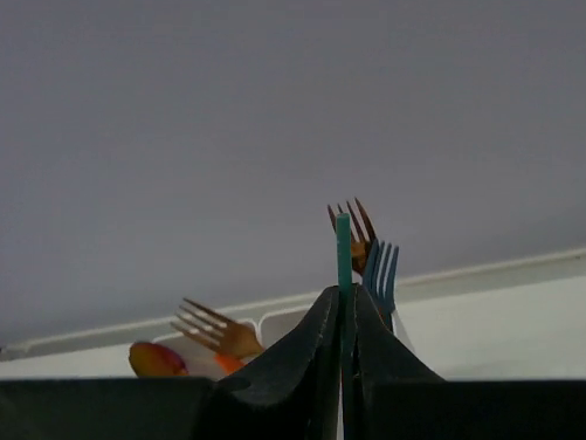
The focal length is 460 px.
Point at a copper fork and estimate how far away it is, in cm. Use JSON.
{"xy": [221, 337], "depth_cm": 30.2}
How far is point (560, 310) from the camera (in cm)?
39.4
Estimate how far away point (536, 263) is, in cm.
44.2
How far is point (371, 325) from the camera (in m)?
0.11
